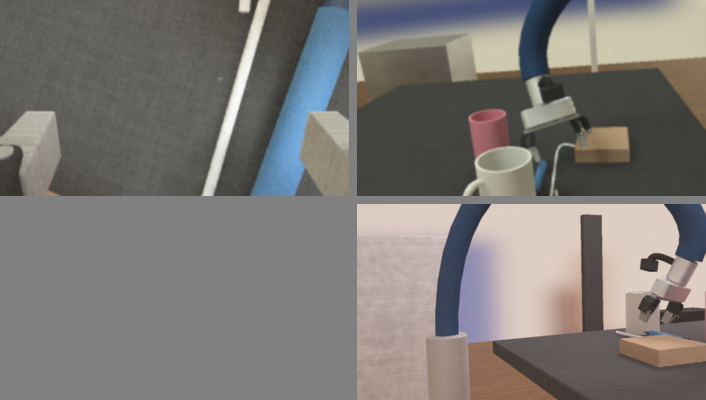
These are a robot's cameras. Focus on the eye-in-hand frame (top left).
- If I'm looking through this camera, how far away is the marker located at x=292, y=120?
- 12.7 centimeters.
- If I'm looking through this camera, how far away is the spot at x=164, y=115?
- 14.5 centimeters.
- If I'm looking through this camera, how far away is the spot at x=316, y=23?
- 12.8 centimeters.
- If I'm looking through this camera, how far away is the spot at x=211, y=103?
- 14.3 centimeters.
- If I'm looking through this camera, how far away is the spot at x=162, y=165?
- 14.7 centimeters.
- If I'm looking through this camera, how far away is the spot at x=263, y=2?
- 13.5 centimeters.
